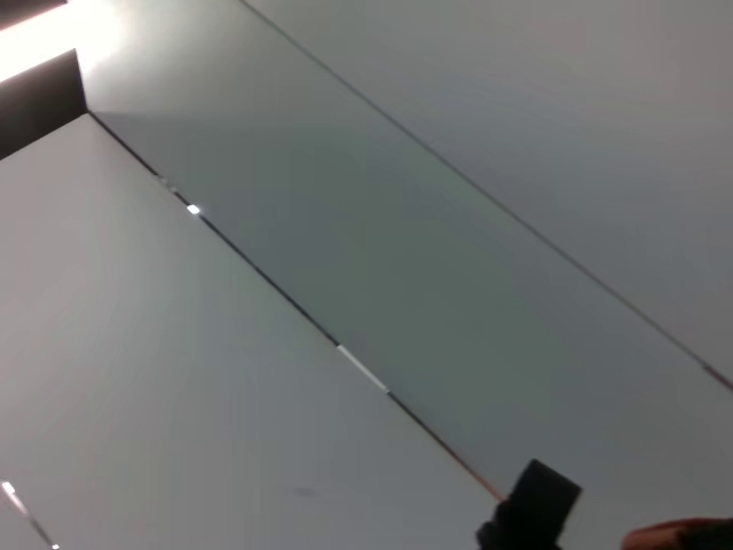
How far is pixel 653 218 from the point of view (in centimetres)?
54.1

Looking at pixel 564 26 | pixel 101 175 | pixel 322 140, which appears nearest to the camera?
pixel 564 26

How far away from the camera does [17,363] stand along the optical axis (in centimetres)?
88.2

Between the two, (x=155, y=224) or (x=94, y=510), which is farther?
(x=155, y=224)

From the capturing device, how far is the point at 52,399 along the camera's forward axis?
86.4cm

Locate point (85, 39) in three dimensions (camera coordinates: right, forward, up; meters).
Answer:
(-0.415, 1.006, 0.341)

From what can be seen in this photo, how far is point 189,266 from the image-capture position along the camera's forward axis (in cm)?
98.0

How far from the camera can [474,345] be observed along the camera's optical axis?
76.4cm

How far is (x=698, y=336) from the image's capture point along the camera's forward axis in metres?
0.570

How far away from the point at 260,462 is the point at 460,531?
0.849 feet

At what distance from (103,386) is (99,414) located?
0.036 m

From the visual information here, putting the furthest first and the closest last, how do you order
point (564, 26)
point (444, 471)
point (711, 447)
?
1. point (444, 471)
2. point (711, 447)
3. point (564, 26)

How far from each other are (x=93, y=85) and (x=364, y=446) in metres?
0.680

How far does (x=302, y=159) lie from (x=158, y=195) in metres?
0.334

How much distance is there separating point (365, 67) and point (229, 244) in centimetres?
43.5

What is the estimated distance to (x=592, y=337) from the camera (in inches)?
25.36

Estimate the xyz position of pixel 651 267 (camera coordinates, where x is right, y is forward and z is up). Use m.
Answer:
(0.224, 0.565, 0.007)

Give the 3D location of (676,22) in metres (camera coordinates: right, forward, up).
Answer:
(0.194, 0.449, 0.163)

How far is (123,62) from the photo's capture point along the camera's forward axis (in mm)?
969

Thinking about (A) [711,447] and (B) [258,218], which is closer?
(A) [711,447]

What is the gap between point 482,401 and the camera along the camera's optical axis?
0.805m

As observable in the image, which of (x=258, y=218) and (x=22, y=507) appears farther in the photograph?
(x=258, y=218)

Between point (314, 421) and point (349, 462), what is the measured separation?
6.9 centimetres
